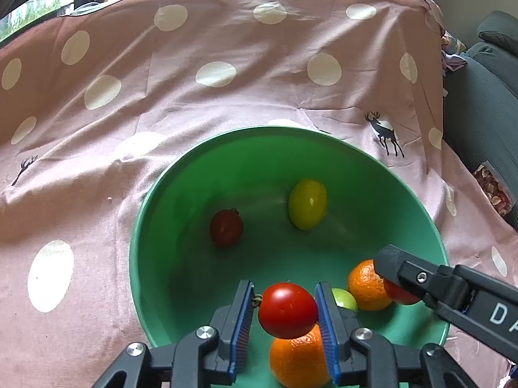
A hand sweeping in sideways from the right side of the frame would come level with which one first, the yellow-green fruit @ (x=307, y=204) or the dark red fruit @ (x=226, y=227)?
the yellow-green fruit

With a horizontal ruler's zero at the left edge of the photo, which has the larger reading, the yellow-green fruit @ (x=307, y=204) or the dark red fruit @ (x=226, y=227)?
the yellow-green fruit

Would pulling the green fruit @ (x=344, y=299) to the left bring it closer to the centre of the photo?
yes

